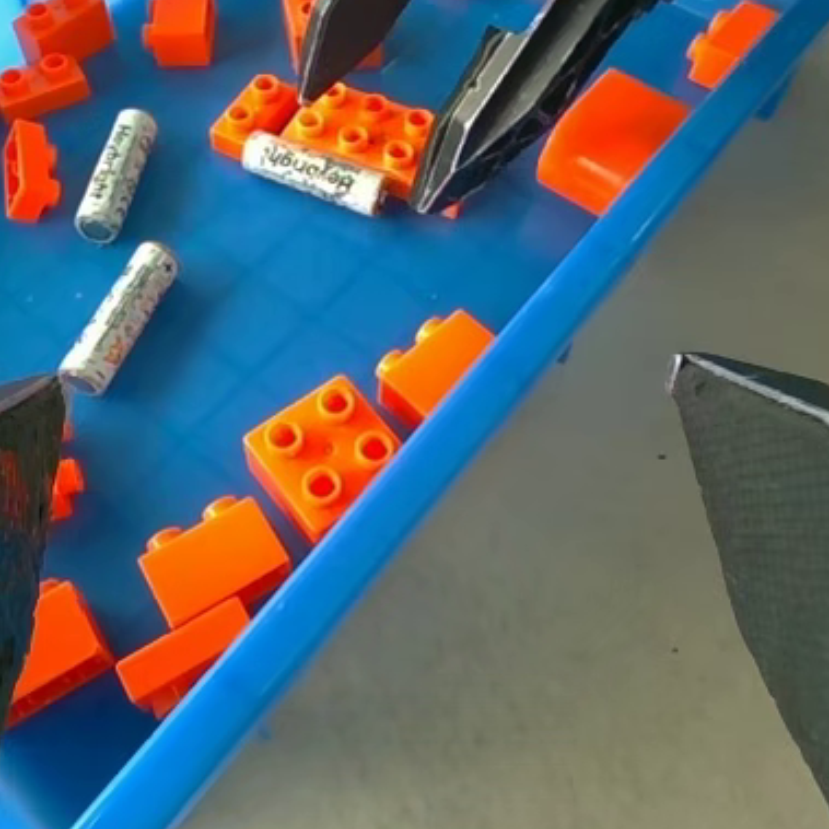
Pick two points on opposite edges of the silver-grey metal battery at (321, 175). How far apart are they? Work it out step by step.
Real span ≈ 4.4 cm
Opposite edges: (243, 149), (384, 197)
Apparent span = √((384 - 243)² + (197 - 149)²) = 149 px
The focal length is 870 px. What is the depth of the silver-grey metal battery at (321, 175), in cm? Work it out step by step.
Depth = focal length · real span / apparent span = 870 · 4.4 / 149 = 25.7 cm
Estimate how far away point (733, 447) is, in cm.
9.0
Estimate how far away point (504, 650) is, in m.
0.188
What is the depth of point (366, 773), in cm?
17.5
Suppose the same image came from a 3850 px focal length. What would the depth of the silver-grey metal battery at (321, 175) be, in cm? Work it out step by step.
Depth = focal length · real span / apparent span = 3850 · 4.4 / 149 = 113.7 cm
